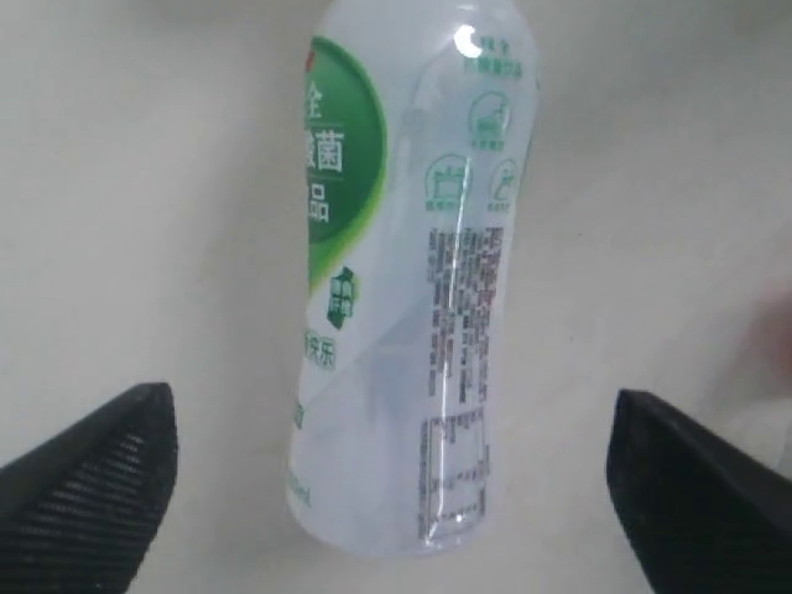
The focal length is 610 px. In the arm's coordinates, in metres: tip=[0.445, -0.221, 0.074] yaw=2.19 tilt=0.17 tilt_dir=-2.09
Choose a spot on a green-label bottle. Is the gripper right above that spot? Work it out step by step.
Green-label bottle: pixel (407, 285)
Spot straight below the gripper: (409, 372)
Offset right in the picture ~ -0.001 m
Offset up in the picture ~ 0.021 m
Picture right, in the arm's axes = (cos(yaw), sin(yaw)) = (cos(2.19), sin(2.19)) = (-0.580, 0.814)
Picture up, in the arm's axes = (-sin(yaw), cos(yaw)) = (-0.814, -0.580)
Move = offset right * picture right + offset up * picture up = -0.001 * (-0.580, 0.814) + 0.021 * (-0.814, -0.580) = (-0.017, -0.013) m
New position = tip + move = (0.445, -0.221) + (-0.017, -0.013) = (0.428, -0.234) m
Distance to move = sqrt((-0.017)**2 + (-0.013)**2) = 0.021 m
Lined up (within 0.02 m)? 0.021 >= 0.02, so no
